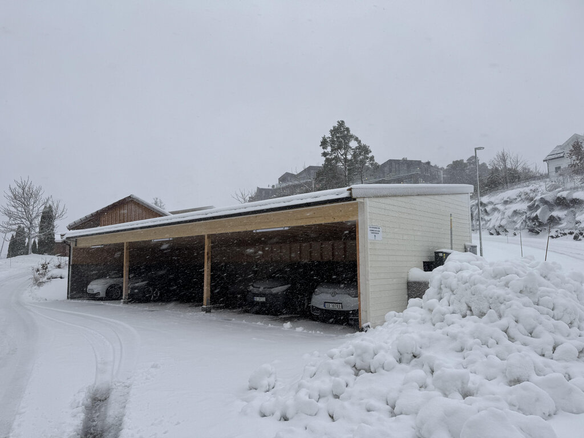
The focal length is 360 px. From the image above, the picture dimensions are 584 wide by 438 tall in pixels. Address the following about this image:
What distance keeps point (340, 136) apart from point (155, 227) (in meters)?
25.6

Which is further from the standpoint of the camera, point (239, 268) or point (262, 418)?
point (239, 268)

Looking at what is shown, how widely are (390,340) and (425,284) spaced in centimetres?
373

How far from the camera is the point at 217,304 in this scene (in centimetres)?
1273

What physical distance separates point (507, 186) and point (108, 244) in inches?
1400

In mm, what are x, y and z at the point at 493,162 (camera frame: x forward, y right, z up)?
(43281, 23938, 6757)

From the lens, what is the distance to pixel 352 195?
6.62 m

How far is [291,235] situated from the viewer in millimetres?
10578

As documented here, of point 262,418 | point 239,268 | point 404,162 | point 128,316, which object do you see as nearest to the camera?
point 262,418

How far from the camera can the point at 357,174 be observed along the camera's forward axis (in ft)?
111

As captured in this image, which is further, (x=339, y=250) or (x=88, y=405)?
(x=339, y=250)

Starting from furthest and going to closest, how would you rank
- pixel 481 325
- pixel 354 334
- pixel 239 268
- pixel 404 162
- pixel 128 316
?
pixel 404 162
pixel 239 268
pixel 128 316
pixel 354 334
pixel 481 325

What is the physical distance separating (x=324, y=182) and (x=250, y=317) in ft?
80.9

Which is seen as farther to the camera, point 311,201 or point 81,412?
point 311,201

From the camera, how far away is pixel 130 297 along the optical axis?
46.1 feet

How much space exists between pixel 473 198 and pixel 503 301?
37.7 m

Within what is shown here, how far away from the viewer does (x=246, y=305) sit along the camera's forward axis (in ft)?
36.9

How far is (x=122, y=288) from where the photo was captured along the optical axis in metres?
15.7

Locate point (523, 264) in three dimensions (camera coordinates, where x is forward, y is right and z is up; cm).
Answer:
(480, 306, -60)

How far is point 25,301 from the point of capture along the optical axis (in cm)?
1433

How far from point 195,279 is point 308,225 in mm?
9270

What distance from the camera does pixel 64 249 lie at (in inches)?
1298

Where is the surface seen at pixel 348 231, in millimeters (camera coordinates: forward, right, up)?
(10367, 1602, -366)
